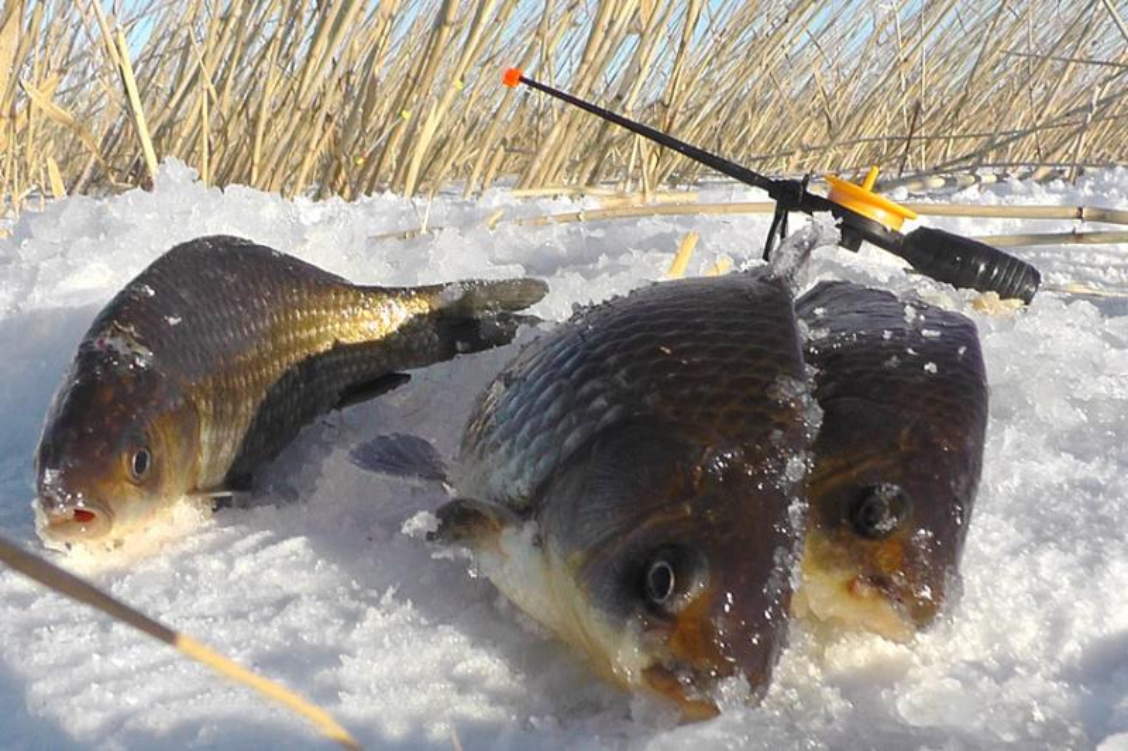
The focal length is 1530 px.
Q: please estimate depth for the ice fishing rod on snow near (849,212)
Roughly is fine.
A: 94 cm
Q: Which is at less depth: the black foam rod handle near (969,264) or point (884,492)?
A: point (884,492)
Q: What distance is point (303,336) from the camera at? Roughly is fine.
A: 90 cm
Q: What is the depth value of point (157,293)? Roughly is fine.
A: 83 cm
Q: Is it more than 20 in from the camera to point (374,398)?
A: yes
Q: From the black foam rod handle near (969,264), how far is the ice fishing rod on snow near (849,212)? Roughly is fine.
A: 9 cm
